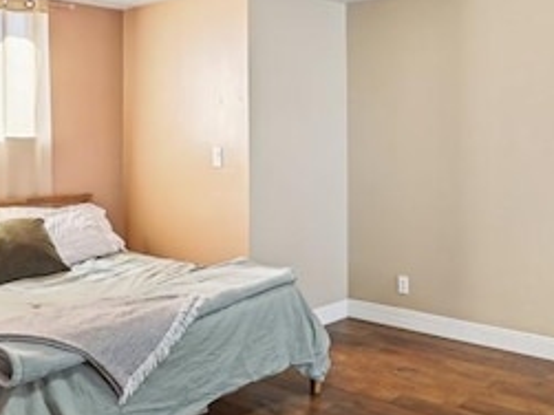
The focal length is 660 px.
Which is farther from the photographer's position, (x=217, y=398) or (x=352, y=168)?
(x=352, y=168)

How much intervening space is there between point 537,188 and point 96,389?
2.88 m

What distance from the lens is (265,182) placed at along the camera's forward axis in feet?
14.8

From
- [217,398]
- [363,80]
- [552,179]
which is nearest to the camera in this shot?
[217,398]

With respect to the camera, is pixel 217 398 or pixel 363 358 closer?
pixel 217 398

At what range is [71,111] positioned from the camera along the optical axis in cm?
513

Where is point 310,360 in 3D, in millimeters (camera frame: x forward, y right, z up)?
(3601, 190, -800)

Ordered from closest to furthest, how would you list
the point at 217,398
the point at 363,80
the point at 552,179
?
the point at 217,398
the point at 552,179
the point at 363,80

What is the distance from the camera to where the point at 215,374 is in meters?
3.17

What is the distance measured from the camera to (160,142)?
16.7 feet

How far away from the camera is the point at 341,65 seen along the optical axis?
5.03 meters

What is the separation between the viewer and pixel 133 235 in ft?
17.8

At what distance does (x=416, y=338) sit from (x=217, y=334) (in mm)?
1958

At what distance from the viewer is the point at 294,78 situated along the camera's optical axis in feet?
15.4

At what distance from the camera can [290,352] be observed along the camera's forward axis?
3.54 m

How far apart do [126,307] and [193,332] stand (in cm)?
31

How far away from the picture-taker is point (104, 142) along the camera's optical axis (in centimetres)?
536

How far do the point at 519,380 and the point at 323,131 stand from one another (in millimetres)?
2196

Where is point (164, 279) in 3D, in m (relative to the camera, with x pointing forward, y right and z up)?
(3.79, -0.61, -0.38)

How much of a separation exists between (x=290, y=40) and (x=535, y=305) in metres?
2.42

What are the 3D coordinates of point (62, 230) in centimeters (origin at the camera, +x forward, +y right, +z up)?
(443, -136, -13)

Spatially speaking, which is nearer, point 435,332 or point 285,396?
point 285,396

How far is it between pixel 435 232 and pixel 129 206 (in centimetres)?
245
